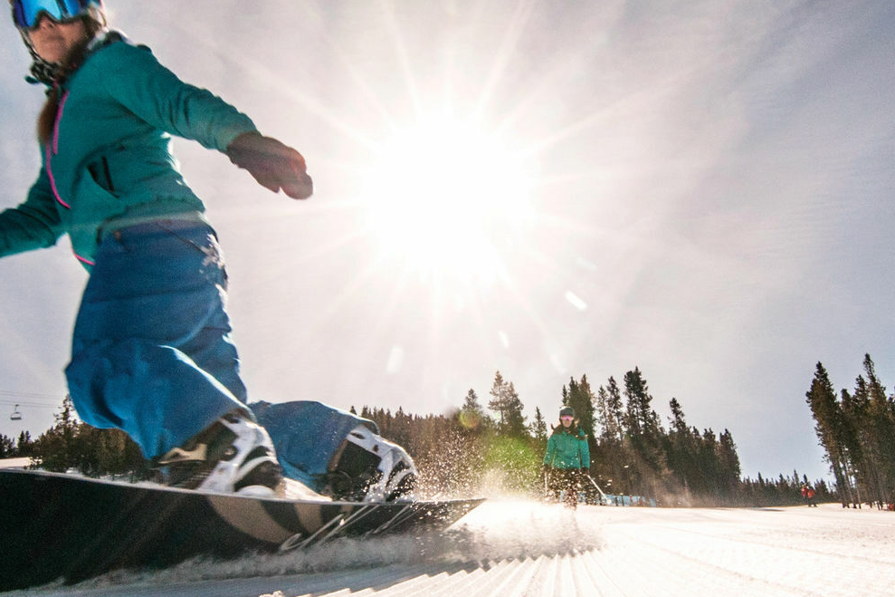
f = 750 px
The actual distance between the teal jacket located at <111, 156> and the blue snow pants located at <178, 350> is close to 0.48 m.
The 3D distance between the spot at pixel <110, 299> and the snowboard located at <99, 529> comes to 0.59 m.
When the snowboard and the blue snow pants are compared by camera distance, the farther is the blue snow pants.
The teal jacket located at <111, 156> appears at a camera distance of 1.73 m.
Along the camera's viewing axis, the spot at pixel <180, 313> is 1.71 m out.
Measured from the camera, the spot at pixel <110, 299> is 1.70 m away.
